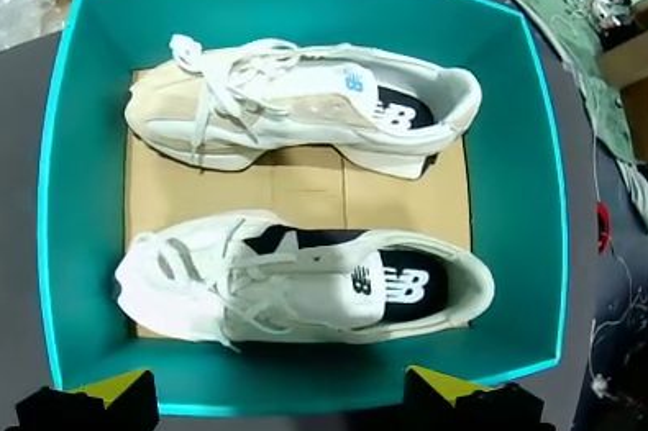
the shoes broader than 20 cm
Answer:
No
Give the depth of the shoes relative to the camera. (Unit: centimetres) Number only.
Answer:
22.8
Estimate the distance that separates the shoebox at [84, 200] and the shoes at [305, 284]. (Unit: centimetres) Number only.
Answer:
17.1
